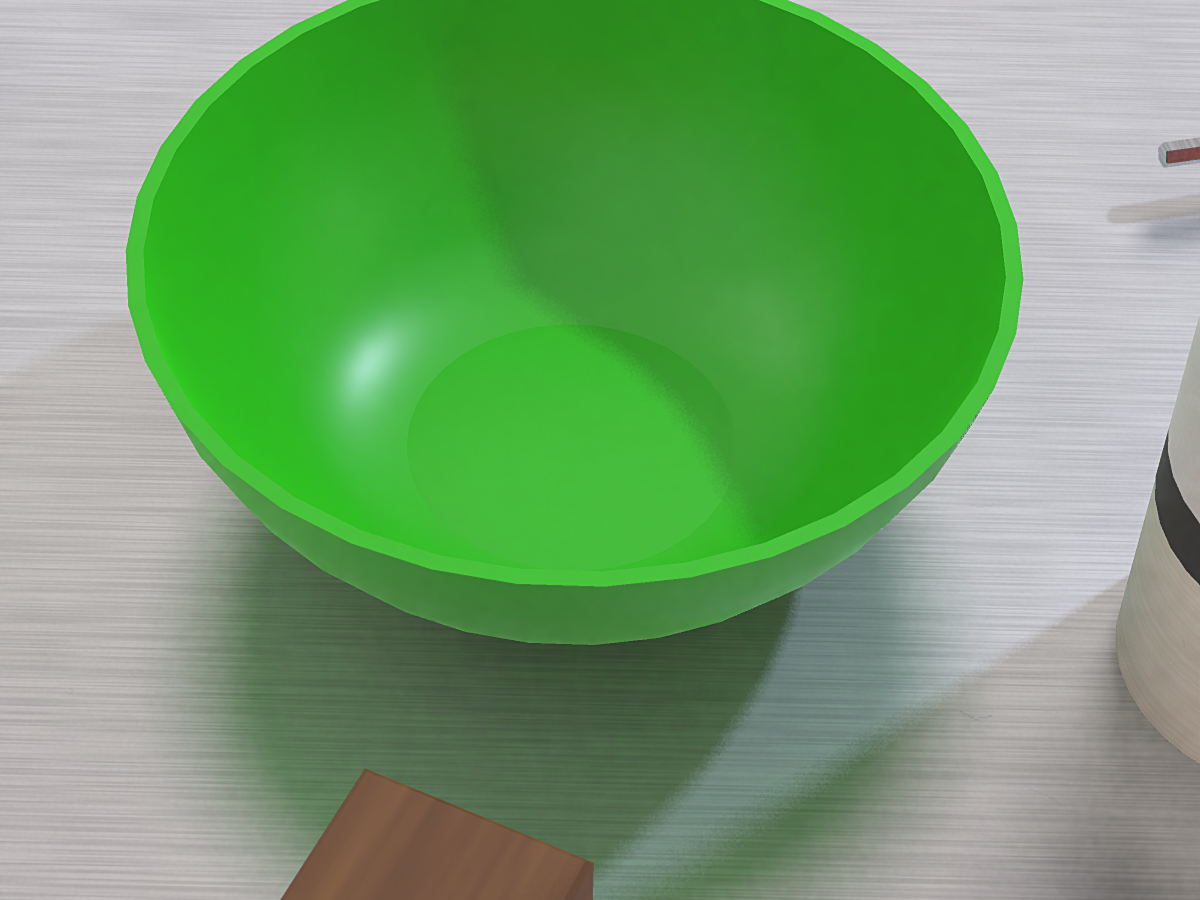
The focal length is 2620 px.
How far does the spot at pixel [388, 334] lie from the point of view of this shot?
Estimated at 50.5 cm.
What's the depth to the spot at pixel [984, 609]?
Roughly 47.2 cm.
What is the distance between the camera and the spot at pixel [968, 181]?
That's 46.9 cm.
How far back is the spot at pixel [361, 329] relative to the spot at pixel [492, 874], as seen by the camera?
That's about 12.3 cm.
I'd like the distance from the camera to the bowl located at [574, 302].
Estimated at 51.5 cm.
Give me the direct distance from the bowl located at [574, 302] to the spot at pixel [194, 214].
8.2 cm
